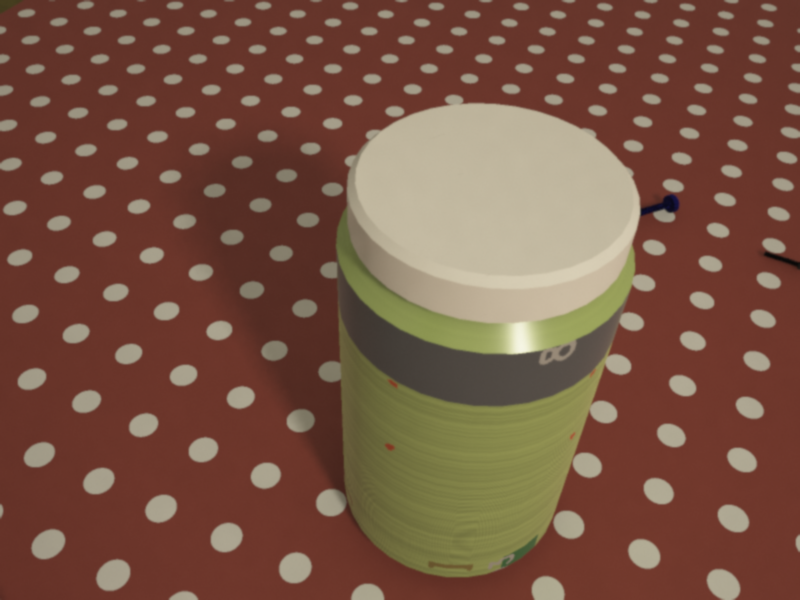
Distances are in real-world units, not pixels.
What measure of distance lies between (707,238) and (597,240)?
246 millimetres

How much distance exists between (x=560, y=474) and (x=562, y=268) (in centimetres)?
9.4

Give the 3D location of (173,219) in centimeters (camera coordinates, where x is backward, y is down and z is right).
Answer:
(-39.7, -4.0, -11.3)

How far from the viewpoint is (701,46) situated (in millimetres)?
537

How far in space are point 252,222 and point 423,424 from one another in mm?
218

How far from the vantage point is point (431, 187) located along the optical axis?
0.192 metres

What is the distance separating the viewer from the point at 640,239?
39.7 cm

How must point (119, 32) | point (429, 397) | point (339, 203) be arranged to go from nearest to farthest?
point (429, 397) → point (339, 203) → point (119, 32)

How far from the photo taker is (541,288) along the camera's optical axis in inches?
6.78

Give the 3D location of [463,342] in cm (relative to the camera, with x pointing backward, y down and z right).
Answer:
(-18.2, 1.0, 1.5)

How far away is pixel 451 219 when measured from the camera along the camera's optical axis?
0.602 feet

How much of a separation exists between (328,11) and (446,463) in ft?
1.391

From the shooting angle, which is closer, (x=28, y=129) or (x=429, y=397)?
(x=429, y=397)

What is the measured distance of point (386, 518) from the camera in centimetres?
25.4

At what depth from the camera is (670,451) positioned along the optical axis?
31.0 centimetres

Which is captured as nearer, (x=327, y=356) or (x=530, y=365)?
(x=530, y=365)

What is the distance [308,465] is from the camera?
301 mm

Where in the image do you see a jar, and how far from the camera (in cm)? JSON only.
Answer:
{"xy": [475, 326], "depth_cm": 18.2}
